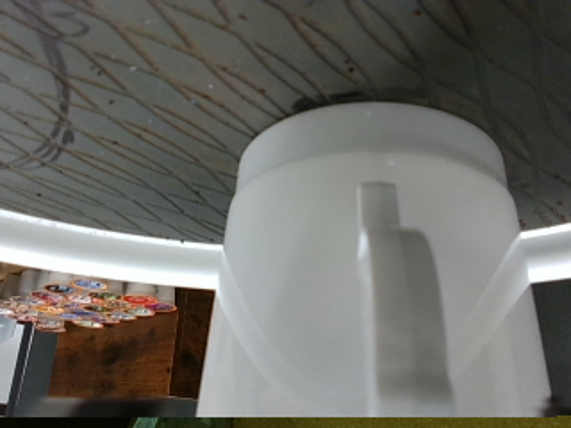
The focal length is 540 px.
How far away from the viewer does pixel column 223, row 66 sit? 10.1 centimetres
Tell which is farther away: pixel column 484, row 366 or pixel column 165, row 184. pixel column 165, row 184
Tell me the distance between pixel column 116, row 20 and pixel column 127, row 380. 85.7 centimetres
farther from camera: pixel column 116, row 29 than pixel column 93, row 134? no
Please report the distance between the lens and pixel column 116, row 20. 9.2 centimetres
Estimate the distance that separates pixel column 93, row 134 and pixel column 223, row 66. 4.1 centimetres
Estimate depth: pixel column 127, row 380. 86.1 centimetres
